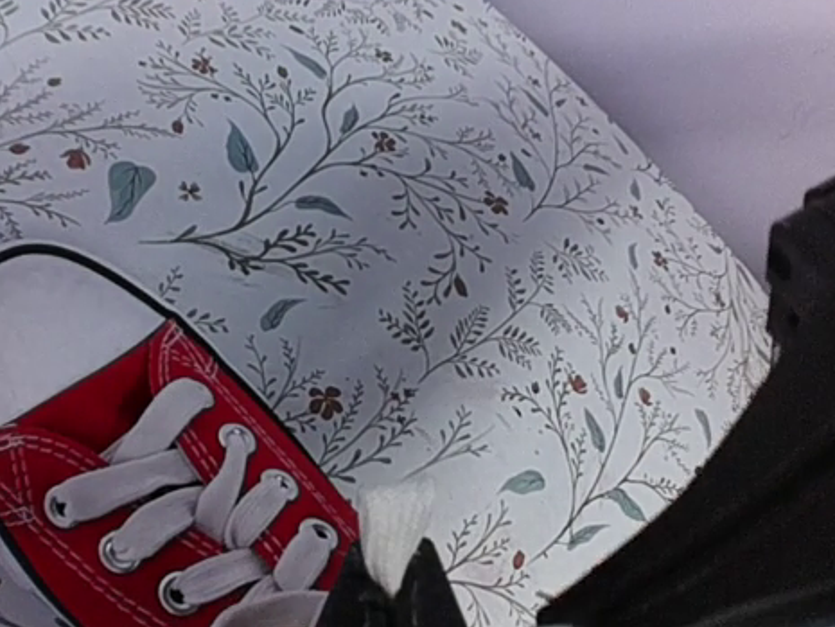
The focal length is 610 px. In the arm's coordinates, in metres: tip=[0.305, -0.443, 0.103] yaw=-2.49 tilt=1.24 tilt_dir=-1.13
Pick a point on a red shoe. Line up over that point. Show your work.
Red shoe: at (133, 484)
Going straight down, the gripper lands at: (303, 593)
Offset right in the picture ≈ -0.040 m
Offset up in the picture ≈ 0.019 m
Picture right, in the arm's axes = (cos(yaw), sin(yaw)) = (cos(-2.49), sin(-2.49)) = (-0.795, -0.606)
Picture up, in the arm's axes = (-sin(yaw), cos(yaw)) = (0.606, -0.795)
Move = offset right × picture right + offset up × picture up = -0.040 × (-0.795, -0.606) + 0.019 × (0.606, -0.795) = (0.043, 0.009) m
Goal = tip + move = (0.305, -0.443) + (0.043, 0.009) = (0.348, -0.434) m
Distance to move = √(0.043² + 0.009²) = 0.044 m
Already lined up (within 0.02 m)? 0.044 ≥ 0.02, so no
